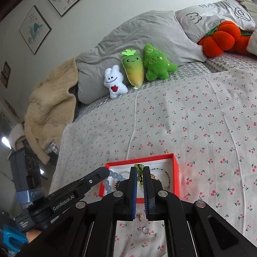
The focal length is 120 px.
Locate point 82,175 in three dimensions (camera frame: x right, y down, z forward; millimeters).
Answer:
(-176, 172, 409)

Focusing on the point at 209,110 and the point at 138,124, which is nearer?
the point at 209,110

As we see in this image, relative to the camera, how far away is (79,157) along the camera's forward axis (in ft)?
1.682

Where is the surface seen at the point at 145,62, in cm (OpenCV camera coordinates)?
(7.7, -34.5, 55.8)

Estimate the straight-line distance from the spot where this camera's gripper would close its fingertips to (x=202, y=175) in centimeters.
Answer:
17.4

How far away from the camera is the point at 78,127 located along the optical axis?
2.129 feet

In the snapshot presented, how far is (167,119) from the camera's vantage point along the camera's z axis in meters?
0.360

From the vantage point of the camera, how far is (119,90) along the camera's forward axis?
64.8cm

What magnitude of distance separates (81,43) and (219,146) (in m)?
1.313

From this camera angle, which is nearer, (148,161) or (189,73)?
(148,161)

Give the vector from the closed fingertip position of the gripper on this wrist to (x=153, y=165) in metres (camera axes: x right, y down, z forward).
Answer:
(0.042, 0.034, 0.130)

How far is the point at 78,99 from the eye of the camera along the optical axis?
0.922 meters

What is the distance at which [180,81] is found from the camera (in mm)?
419

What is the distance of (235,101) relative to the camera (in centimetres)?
25.6

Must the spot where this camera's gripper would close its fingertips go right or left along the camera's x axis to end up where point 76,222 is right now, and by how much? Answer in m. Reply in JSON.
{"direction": "left", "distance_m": 0.043}

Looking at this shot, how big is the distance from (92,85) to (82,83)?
10.4 centimetres

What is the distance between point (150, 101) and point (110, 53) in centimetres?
53.4

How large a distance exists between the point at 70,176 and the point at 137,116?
1.235 feet

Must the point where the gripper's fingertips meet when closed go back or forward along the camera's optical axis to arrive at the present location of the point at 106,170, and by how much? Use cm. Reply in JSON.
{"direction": "forward", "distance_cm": 7.0}

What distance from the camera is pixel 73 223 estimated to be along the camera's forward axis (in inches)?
1.76

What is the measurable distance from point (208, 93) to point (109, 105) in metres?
0.421

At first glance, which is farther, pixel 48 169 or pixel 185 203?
pixel 48 169

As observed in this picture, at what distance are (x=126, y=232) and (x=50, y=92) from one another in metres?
1.192

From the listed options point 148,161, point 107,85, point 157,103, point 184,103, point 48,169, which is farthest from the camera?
point 48,169

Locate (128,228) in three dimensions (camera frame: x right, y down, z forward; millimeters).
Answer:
(-6, 225, 210)

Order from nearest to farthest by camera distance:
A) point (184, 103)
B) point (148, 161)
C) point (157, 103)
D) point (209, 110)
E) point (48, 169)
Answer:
point (148, 161) < point (209, 110) < point (184, 103) < point (157, 103) < point (48, 169)

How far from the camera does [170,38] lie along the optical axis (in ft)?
1.679
